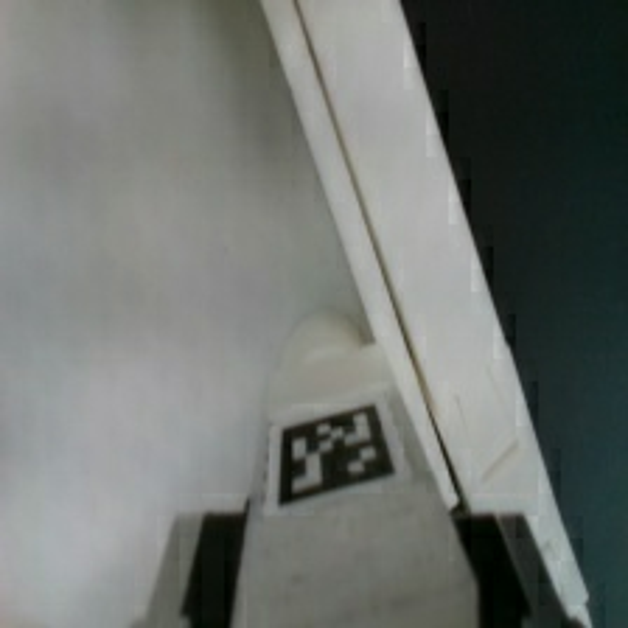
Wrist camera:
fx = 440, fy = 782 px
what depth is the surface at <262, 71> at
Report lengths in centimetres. 13.1 cm
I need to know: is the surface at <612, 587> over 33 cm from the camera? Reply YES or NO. NO
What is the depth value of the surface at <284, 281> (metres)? 0.139 m
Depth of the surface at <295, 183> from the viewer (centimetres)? 13.5 cm
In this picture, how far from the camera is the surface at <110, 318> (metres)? 0.139 m
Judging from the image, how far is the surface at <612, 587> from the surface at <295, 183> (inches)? 5.5 in
